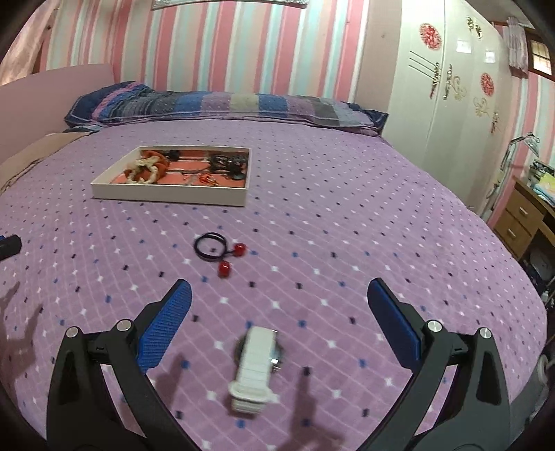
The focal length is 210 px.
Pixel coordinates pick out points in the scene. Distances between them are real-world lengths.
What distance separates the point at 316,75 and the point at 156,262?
72.17 inches

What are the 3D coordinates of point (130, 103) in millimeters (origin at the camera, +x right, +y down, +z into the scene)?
(-948, -763, 994)

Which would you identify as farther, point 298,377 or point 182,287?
point 298,377

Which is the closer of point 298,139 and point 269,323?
point 269,323

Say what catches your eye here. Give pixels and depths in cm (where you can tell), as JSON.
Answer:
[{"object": "white tray", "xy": [167, 198], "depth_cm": 34.1}, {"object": "white wardrobe", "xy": [441, 90]}, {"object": "white-strapped watch", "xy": [257, 361], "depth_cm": 13.0}]

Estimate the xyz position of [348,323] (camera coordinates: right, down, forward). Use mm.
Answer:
(73, 105, 192)

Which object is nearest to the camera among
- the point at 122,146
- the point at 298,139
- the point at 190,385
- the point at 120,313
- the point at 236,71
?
the point at 190,385

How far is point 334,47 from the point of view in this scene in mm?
1312

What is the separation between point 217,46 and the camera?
1.270 m

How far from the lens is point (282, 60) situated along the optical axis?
4.560 ft

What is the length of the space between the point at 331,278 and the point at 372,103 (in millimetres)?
1531

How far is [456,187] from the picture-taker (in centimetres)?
140.5

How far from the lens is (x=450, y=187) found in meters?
1.408

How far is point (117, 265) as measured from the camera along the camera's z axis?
0.209 m

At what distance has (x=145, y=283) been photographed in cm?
20.2

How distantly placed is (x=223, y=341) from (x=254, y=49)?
1.888 meters

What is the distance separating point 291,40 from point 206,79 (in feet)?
2.542

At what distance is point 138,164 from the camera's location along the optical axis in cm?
35.0
